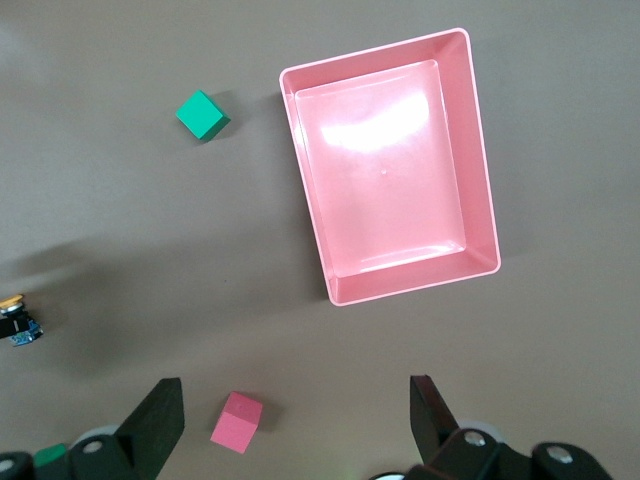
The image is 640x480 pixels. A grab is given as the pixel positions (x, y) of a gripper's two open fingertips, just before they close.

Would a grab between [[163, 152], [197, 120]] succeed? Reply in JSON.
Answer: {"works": false, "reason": "finger_hits_object"}

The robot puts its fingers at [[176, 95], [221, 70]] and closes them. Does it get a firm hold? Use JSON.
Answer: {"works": false, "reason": "slips"}

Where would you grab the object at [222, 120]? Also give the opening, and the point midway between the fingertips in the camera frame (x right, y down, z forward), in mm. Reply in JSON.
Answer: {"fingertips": [[188, 133], [223, 100]], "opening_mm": 71, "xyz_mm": [-170, -182, 562]}

